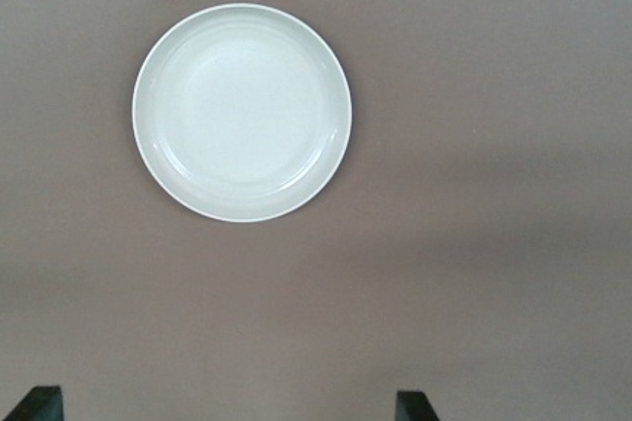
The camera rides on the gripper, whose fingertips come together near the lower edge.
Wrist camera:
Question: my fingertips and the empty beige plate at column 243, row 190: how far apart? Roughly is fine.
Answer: 39 cm

